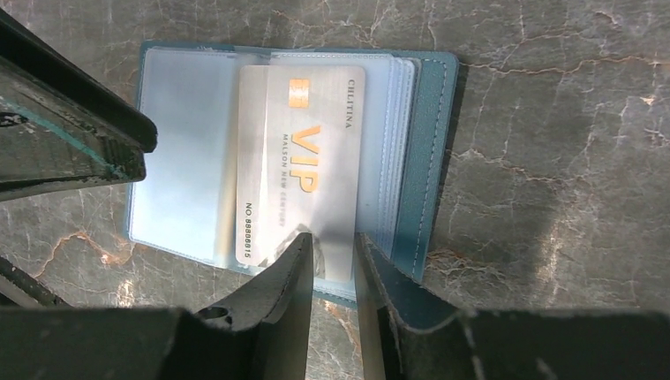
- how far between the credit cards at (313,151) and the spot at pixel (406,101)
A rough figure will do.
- 4 centimetres
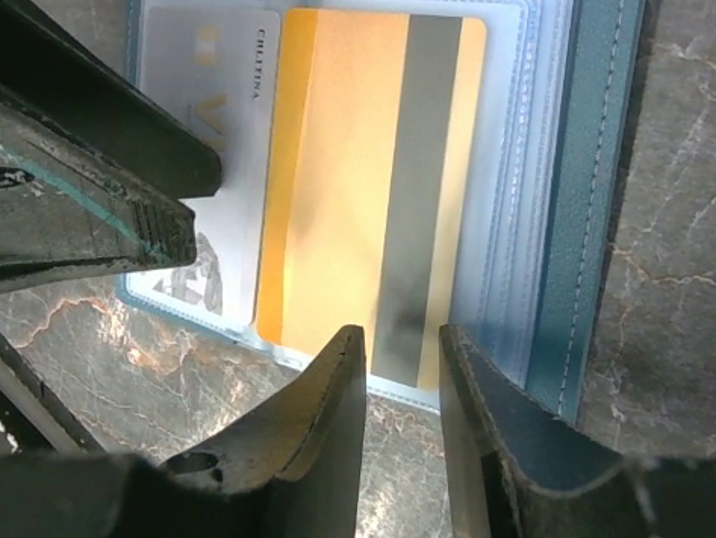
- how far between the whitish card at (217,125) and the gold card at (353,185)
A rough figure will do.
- 5 centimetres
